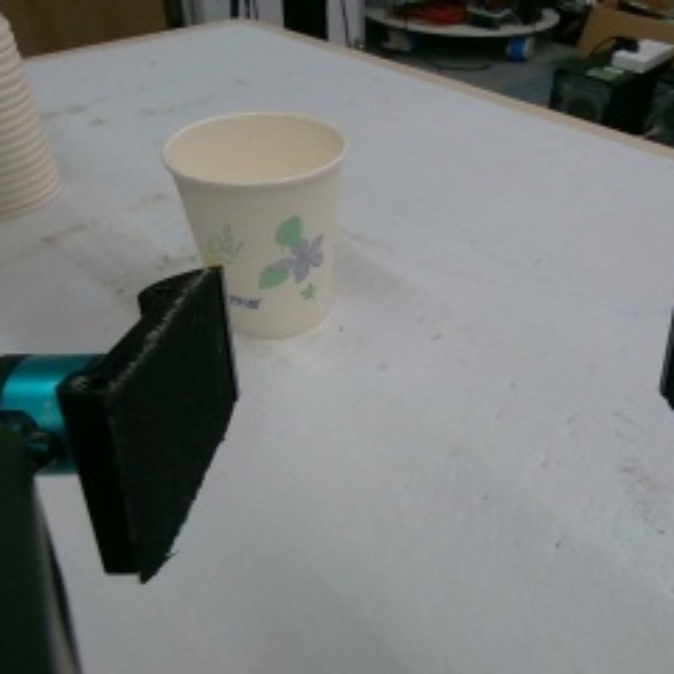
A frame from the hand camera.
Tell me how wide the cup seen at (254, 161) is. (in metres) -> 0.057 m
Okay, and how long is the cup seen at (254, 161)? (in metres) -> 0.099 m
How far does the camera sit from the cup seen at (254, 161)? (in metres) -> 0.278 m
